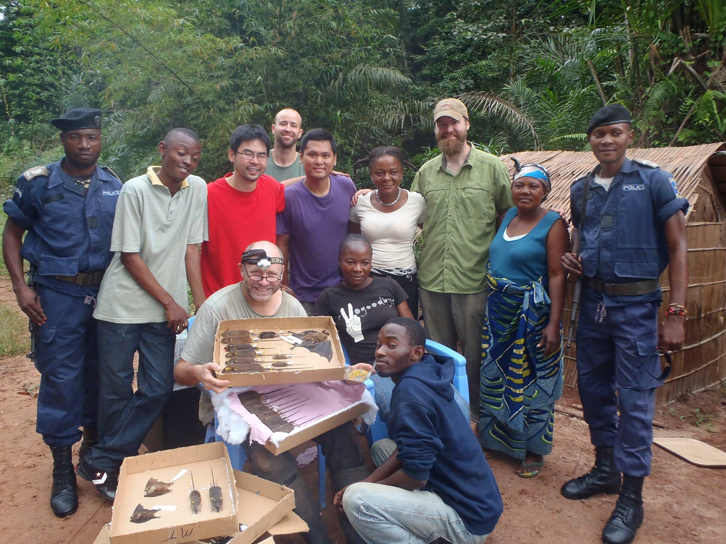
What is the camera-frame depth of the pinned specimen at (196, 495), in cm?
245.5
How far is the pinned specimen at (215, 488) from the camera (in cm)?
246.3
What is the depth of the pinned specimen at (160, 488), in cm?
253.1
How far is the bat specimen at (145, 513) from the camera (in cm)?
234.6
